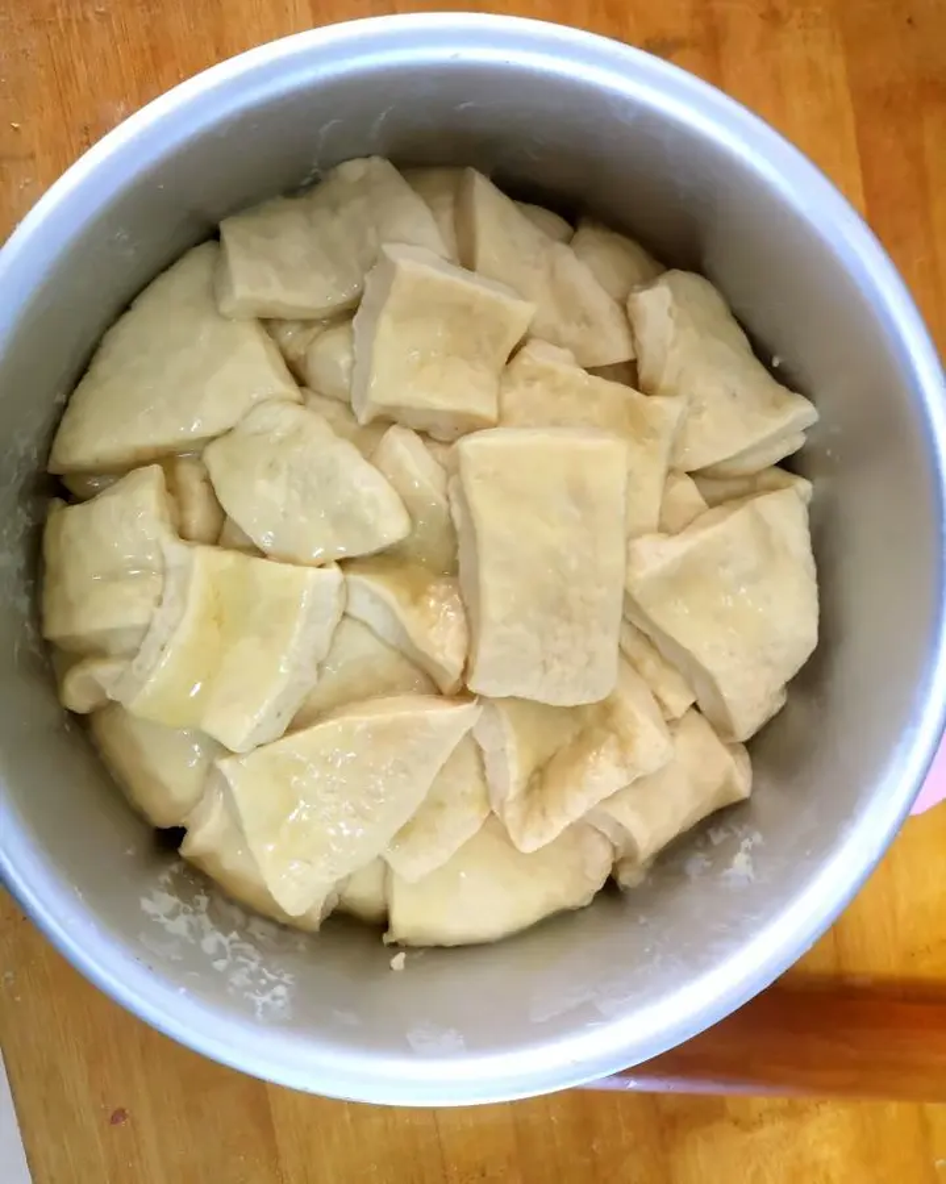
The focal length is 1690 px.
1. Tell me the distance from the camera to the dough piece at (542, 559). [m]
0.424
2. Need depth of the surface at (476, 793) from the camera. [m]
0.448
3. Give me the depth of the surface at (13, 791). [m]
0.409
4. What distance separates the surface at (228, 838) from the dough piece at (542, 559)? [m]
0.111
